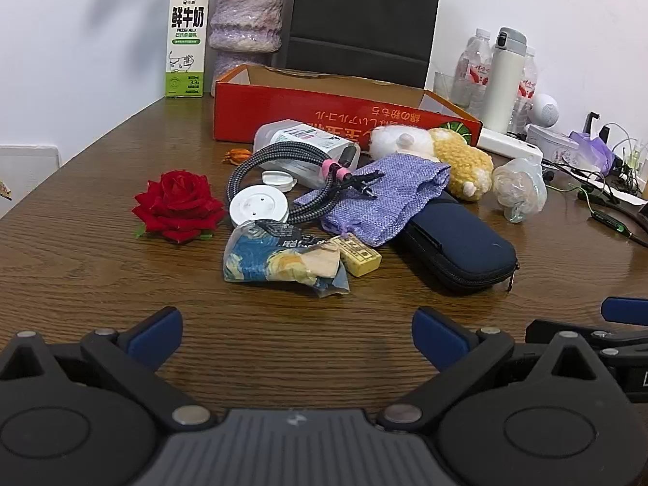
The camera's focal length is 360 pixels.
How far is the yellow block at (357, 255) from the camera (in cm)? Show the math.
Real size ≈ 3.2 cm
Edges: (341, 235), (371, 272)
Apparent size = sqrt((371 - 341)^2 + (272 - 235)^2) = 48 px
Depth = focal length * real size / apparent size = 360 * 3.2 / 48 = 24.0 cm
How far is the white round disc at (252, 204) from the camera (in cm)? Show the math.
Real size ≈ 4.0 cm
Edges: (229, 207), (287, 201)
Apparent size = sqrt((287 - 229)^2 + (207 - 201)^2) = 58 px
Depth = focal length * real size / apparent size = 360 * 4.0 / 58 = 24.8 cm
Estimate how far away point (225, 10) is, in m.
0.54
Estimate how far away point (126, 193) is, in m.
0.29
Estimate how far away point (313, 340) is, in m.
0.18
